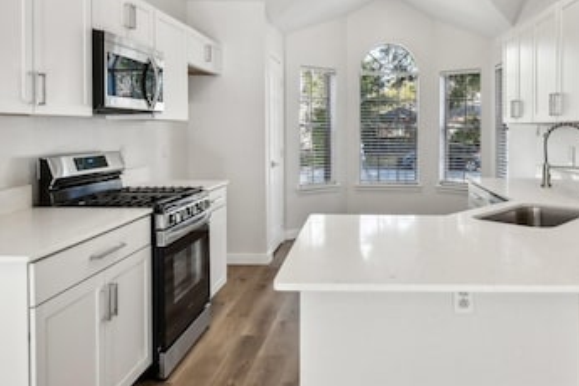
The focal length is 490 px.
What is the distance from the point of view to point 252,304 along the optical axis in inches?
159

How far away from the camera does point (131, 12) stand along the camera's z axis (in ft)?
10.1

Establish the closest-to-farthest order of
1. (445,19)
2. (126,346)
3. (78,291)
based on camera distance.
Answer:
(78,291)
(126,346)
(445,19)

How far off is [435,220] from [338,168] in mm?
4359

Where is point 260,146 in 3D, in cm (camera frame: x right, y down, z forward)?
(-26, -47, 495)

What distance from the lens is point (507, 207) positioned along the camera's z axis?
8.43 ft

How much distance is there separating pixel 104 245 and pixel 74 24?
1.09m

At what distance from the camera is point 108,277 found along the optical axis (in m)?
2.43

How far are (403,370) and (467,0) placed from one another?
4316mm

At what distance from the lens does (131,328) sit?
8.81ft

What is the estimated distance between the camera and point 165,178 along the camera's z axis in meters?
4.55

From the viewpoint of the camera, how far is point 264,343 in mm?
3353

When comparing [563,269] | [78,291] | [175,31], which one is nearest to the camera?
[563,269]

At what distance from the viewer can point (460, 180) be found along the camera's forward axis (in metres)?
6.20

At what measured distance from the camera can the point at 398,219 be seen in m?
2.23

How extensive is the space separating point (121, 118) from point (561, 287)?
3168mm

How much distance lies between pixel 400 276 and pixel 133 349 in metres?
1.71

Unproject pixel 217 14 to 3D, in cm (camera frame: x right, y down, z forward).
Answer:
(-70, -178, 489)

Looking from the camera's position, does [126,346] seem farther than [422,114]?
No

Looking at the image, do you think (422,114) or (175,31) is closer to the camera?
(175,31)

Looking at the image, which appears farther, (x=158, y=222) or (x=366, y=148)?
(x=366, y=148)

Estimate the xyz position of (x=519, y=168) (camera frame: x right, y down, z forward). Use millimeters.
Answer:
(2301, -232, 4657)

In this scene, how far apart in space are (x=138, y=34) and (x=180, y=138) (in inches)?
66.5
